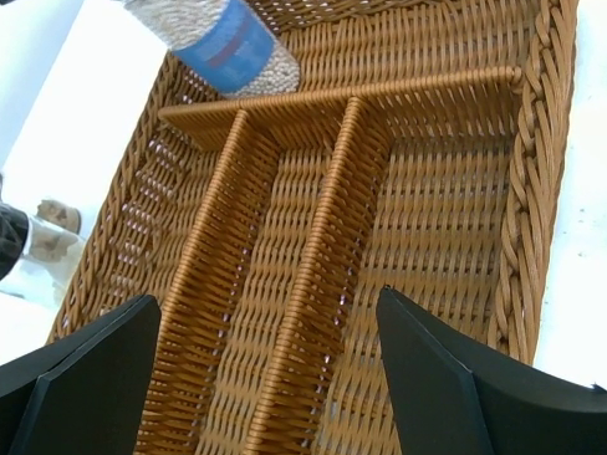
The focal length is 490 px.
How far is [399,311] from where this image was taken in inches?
4.90

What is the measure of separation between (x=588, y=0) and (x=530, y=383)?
0.294 meters

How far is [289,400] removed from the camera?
0.768 ft

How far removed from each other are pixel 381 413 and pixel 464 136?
0.158 m

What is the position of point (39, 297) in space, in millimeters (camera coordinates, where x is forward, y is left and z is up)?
(382, 213, -57)

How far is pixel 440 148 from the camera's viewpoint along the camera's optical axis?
0.956 feet

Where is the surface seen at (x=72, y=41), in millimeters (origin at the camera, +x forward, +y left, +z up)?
(681, 327, 263)

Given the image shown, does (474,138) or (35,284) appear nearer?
(474,138)

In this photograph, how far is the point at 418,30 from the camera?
33.6cm

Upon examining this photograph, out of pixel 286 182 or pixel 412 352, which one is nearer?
pixel 412 352

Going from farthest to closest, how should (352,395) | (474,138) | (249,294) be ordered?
(249,294) → (474,138) → (352,395)

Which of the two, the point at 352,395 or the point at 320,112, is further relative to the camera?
the point at 320,112

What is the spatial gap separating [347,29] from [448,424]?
341mm

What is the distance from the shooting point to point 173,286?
0.921 feet

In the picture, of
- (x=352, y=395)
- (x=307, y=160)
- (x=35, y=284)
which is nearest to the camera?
(x=352, y=395)

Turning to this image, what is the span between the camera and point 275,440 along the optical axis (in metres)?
0.226

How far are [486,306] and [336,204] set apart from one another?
3.55 inches

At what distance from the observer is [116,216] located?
0.351 meters

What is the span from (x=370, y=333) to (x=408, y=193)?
0.085 m

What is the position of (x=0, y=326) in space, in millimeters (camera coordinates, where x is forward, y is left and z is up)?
(483, 311, -101)

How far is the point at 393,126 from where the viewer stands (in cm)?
29.1

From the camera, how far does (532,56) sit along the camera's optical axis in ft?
0.736

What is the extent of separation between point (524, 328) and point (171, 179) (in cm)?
28.9
